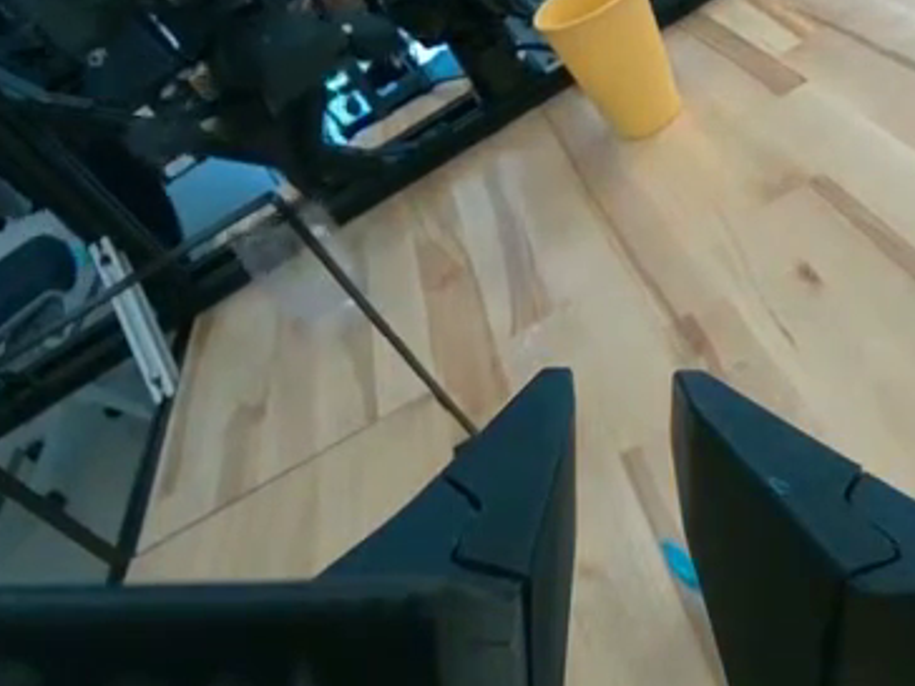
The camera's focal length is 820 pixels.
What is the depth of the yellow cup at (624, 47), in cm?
56.4
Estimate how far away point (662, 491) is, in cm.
37.3
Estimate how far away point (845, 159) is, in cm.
48.2
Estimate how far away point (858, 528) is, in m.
0.067
